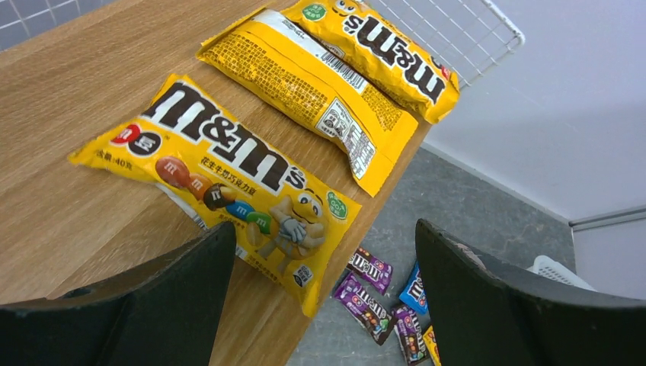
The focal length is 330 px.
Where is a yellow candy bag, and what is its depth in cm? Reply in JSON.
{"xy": [182, 148], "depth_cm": 15.5}
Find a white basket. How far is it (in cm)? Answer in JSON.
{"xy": [550, 268], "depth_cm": 72.1}
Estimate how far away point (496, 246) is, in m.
0.809
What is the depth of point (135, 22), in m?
0.181
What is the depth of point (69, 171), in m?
0.145
